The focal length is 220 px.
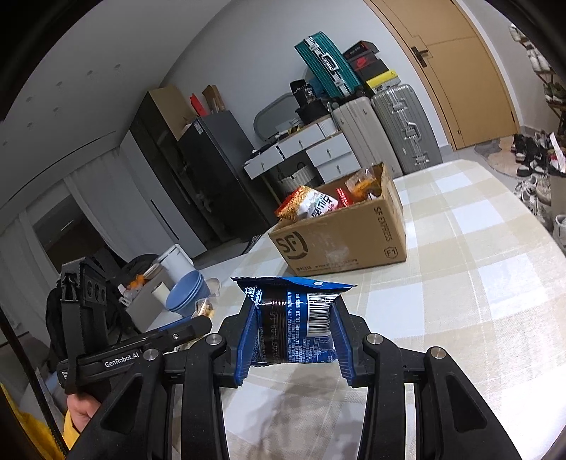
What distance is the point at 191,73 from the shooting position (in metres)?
2.045

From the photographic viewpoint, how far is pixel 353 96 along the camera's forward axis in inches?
56.46

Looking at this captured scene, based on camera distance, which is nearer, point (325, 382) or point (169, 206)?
point (325, 382)

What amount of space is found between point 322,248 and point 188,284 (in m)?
0.606

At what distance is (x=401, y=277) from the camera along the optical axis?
0.282 m

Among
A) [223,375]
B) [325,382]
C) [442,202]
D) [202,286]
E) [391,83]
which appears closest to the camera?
[223,375]

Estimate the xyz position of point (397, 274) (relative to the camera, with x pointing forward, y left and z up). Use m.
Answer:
(0.291, -0.153, -0.042)

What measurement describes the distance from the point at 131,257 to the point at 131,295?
7.737 ft

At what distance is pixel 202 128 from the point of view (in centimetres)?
198.3

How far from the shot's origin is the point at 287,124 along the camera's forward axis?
204.2 cm

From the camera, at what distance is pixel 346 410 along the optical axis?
17.1 centimetres

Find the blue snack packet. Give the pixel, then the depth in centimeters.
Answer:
(294, 318), 11.3 centimeters

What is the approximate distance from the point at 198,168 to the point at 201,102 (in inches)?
39.23

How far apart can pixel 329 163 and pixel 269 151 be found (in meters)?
0.576

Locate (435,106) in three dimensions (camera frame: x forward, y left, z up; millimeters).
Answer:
(1479, -1409, 1377)

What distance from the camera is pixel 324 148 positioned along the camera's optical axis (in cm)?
176.7

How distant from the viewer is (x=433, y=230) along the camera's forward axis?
0.314 metres

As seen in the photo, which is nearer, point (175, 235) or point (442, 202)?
point (442, 202)
